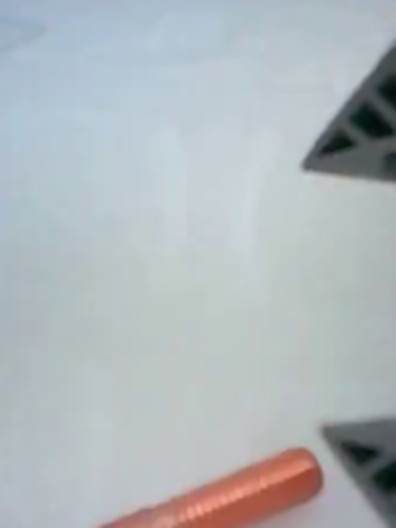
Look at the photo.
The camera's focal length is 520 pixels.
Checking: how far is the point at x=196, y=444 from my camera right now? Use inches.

Roughly 10.4 inches.

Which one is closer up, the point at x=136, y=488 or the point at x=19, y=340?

The point at x=19, y=340.

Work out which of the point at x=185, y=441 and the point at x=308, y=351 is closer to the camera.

The point at x=308, y=351.

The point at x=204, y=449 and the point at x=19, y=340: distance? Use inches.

Roughly 4.1 inches.

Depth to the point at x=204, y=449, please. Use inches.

Roughly 10.5 inches.

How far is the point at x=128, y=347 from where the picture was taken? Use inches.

Roughly 9.2 inches.

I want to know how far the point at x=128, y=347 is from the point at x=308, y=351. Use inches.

Roughly 3.1 inches.

